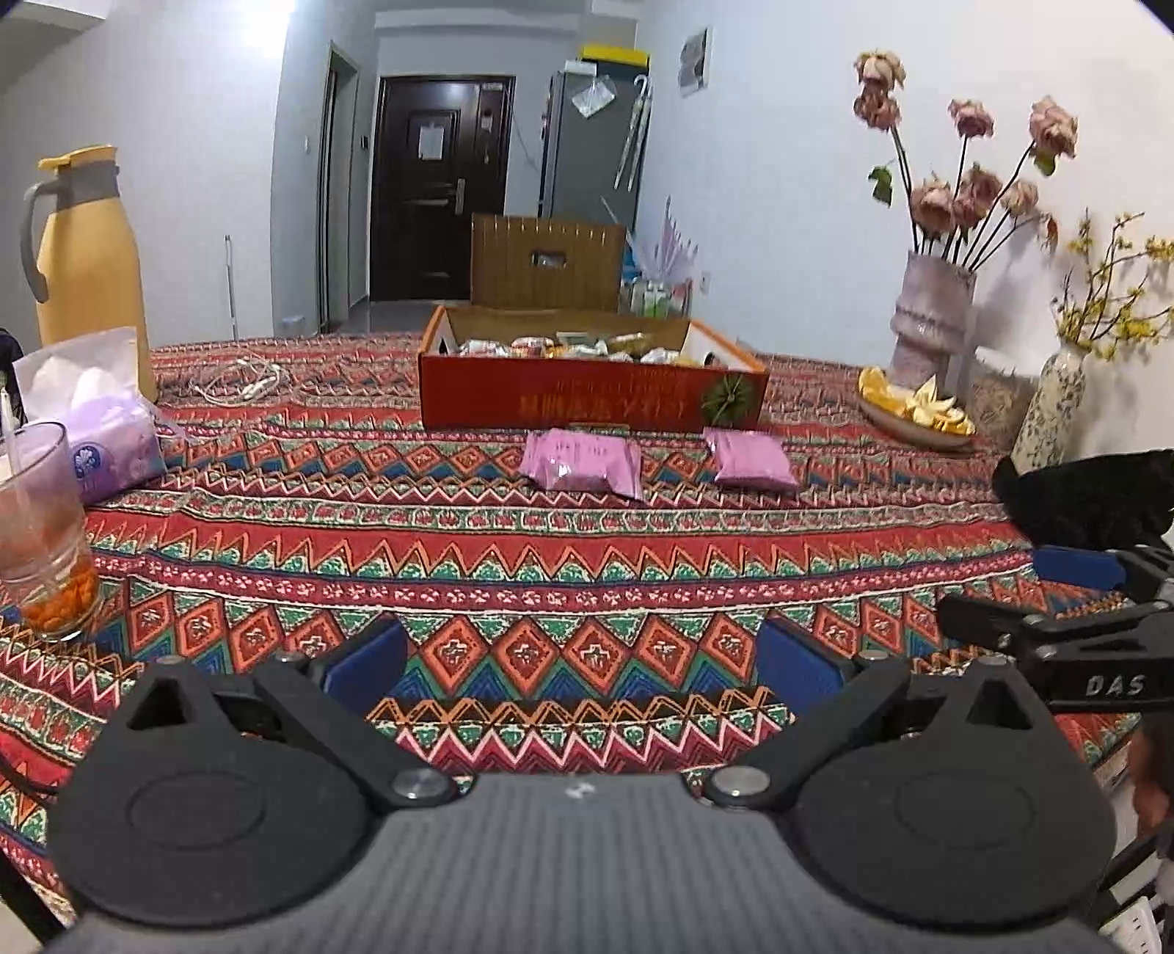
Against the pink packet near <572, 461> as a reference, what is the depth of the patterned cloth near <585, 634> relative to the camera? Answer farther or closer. Closer.
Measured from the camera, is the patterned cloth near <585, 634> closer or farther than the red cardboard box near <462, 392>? Closer.
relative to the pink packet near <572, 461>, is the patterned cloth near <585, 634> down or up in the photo Down.
